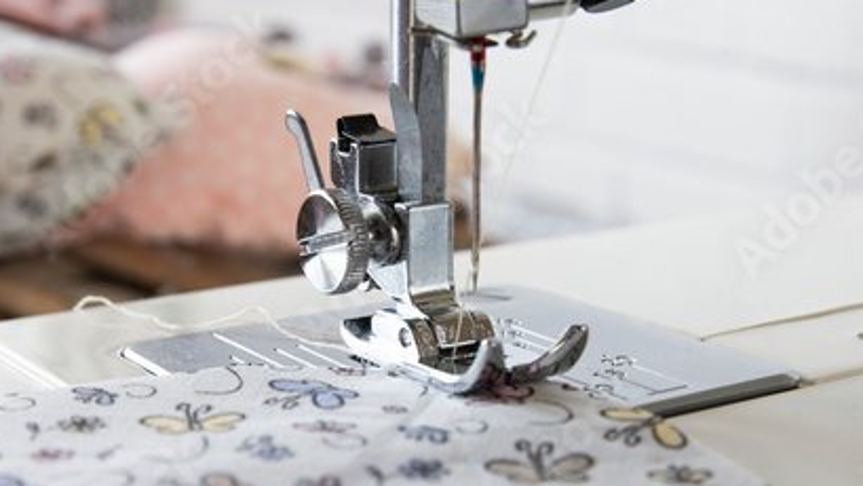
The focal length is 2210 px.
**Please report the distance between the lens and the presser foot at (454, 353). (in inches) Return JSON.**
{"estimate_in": 10.3}

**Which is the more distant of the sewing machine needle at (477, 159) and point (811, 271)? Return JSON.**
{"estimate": "point (811, 271)"}

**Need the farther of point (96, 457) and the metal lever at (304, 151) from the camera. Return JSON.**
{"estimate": "metal lever at (304, 151)"}

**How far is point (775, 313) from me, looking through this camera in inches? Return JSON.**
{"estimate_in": 11.9}

